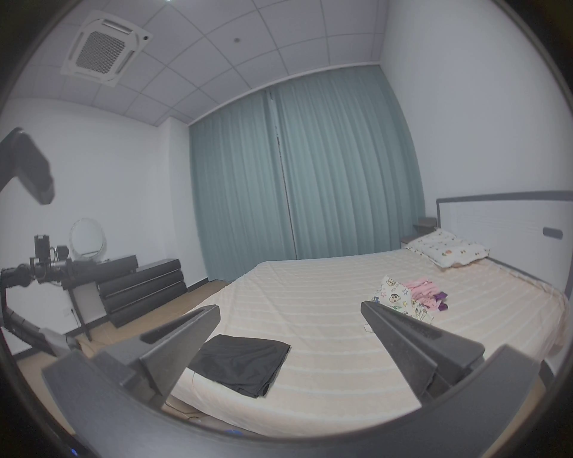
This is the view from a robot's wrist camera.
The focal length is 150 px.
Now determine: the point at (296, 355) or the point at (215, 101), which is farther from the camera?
the point at (215, 101)
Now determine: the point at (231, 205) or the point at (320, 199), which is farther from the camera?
the point at (231, 205)
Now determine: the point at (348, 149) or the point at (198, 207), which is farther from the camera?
the point at (198, 207)
